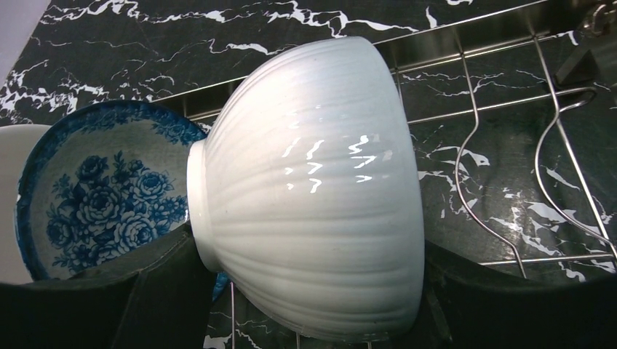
Q: How far in front of the end effector tip, along its axis, is the blue-patterned bowl at column 102, row 195?
[A] 2.6 cm
[B] 1.3 cm
A: [A] 2.6 cm
Q: how much to nudge the hand left or right for the blue-patterned bowl at column 102, row 195
[A] right: 11.5 cm
[B] left: 11.5 cm
A: [B] left: 11.5 cm
Q: How far does the white ribbed bowl at column 312, row 190 sit from the gripper fingertips?
[A] 7.6 cm
[B] 16.2 cm
A: [A] 7.6 cm
